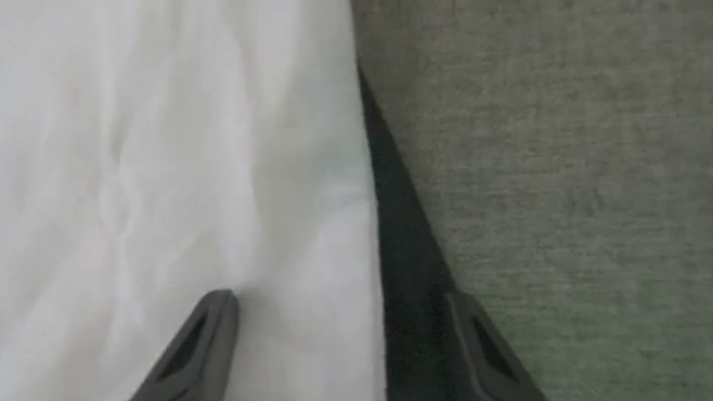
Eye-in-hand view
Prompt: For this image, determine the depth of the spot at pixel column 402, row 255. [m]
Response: 0.103

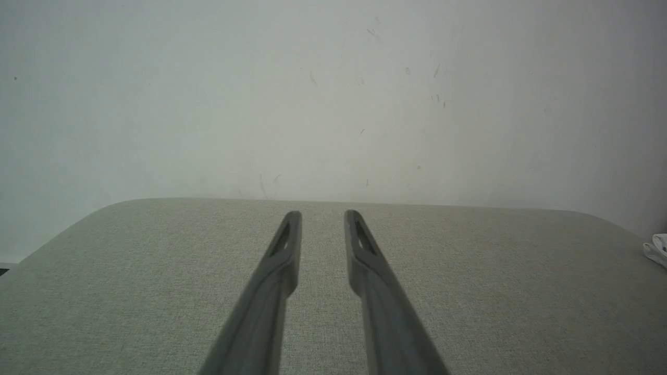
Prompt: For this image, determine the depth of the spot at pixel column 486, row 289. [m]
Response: 0.290

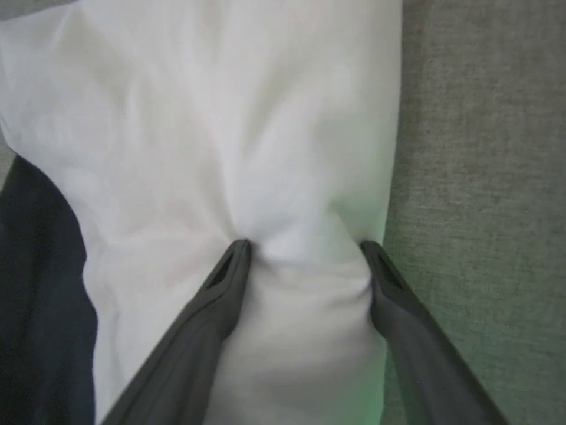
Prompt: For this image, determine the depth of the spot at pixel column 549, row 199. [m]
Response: 0.084

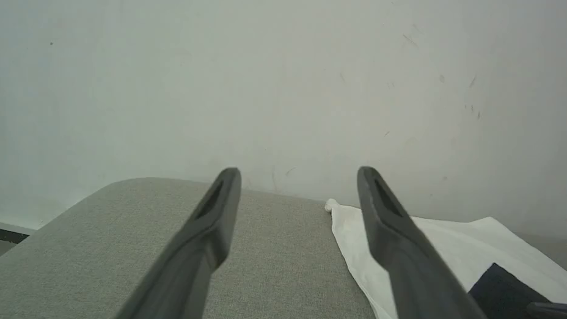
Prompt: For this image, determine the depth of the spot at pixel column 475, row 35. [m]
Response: 0.523

